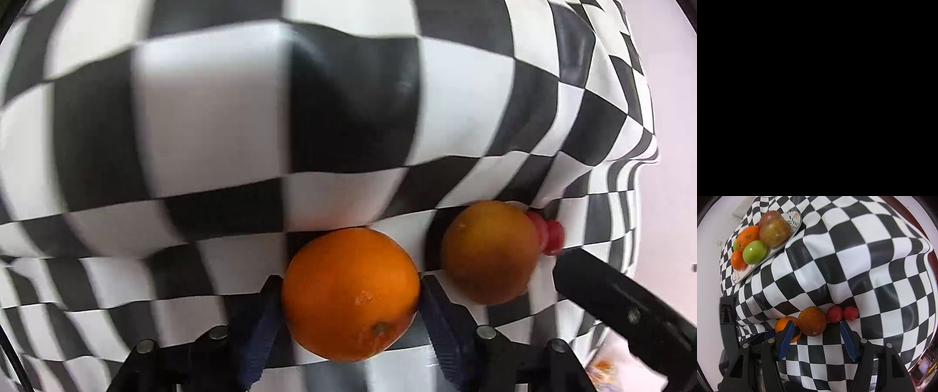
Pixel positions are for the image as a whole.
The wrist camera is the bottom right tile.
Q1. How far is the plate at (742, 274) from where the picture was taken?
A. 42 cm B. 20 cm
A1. B

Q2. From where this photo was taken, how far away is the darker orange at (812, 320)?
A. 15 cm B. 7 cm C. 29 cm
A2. A

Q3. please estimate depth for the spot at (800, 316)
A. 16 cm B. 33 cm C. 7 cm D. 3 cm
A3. A

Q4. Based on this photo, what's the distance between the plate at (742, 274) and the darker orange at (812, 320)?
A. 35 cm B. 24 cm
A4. B

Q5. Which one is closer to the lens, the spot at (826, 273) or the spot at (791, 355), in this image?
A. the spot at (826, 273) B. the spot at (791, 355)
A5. A

